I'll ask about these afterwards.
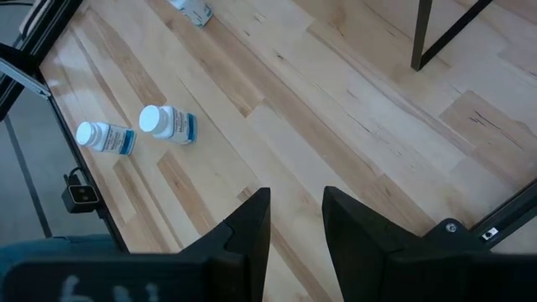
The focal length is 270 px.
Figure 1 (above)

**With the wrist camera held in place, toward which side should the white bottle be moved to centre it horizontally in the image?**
Right

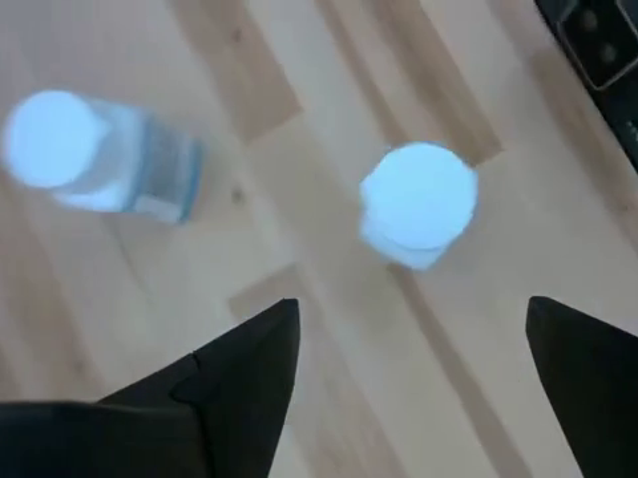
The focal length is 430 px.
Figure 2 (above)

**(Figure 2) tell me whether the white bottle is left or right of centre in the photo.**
Left

